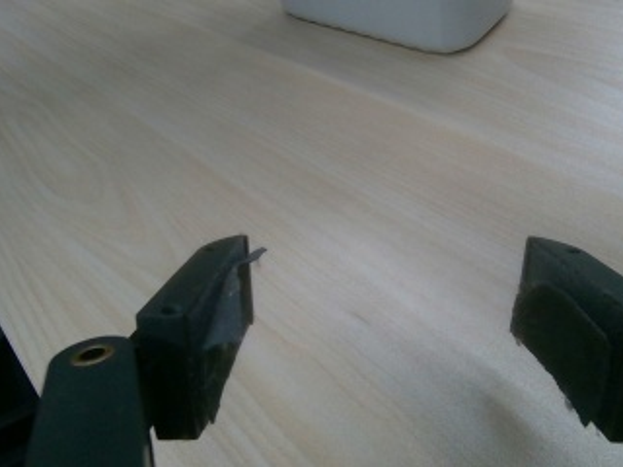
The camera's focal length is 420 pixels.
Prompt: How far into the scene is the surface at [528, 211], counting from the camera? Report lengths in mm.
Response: It's about 156mm away.

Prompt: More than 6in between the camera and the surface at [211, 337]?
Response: no

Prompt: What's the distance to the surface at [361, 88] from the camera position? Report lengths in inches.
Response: Somewhere near 8.8in.

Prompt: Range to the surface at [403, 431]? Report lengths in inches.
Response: 4.9in.

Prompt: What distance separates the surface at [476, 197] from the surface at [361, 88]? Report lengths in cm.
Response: Roughly 9.3cm.

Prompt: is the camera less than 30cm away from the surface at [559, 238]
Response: yes

